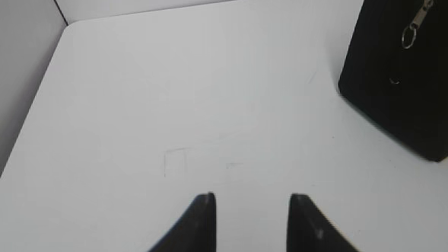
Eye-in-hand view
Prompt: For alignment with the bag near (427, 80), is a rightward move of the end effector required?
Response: yes

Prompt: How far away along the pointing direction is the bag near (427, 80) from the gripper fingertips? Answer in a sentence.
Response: Projected onto the approach axis, the distance from the fingertips to the bag near (427, 80) comes to 26.1 centimetres.

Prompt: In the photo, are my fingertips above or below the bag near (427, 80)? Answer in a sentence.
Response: In the photo, the fingertips are below the bag near (427, 80).

